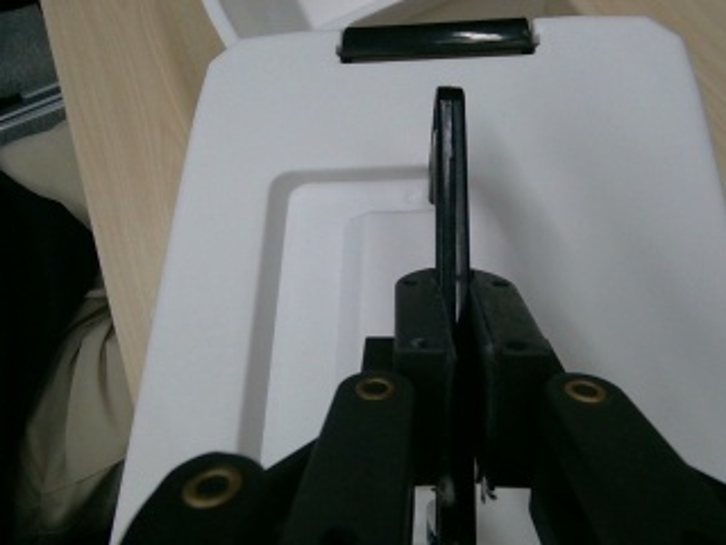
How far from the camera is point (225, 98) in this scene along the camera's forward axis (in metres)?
0.179

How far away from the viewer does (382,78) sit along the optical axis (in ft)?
0.557

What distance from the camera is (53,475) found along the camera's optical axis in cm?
38.6

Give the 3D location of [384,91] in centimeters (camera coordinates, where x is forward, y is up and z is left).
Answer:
(16.8, 6.2, -0.8)

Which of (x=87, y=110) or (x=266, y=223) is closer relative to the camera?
(x=266, y=223)

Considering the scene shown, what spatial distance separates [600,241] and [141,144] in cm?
35.1

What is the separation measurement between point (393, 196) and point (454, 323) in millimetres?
76

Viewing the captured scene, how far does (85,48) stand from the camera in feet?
1.401

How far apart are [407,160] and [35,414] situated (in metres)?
0.395

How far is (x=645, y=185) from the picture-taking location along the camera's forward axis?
13.2cm

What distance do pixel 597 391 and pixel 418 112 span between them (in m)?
0.120

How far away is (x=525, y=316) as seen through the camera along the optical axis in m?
0.082

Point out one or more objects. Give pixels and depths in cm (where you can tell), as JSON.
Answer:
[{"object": "lid", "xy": [602, 228], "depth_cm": 13.0}, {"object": "thin handle", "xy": [448, 171]}]

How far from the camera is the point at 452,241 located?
0.307 ft

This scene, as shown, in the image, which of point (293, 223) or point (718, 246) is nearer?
point (718, 246)

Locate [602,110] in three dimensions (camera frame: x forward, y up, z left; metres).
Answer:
(0.149, 0.051, -0.075)

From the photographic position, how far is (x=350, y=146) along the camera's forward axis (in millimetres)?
164

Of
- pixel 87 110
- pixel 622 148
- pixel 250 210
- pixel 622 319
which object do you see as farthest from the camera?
pixel 87 110
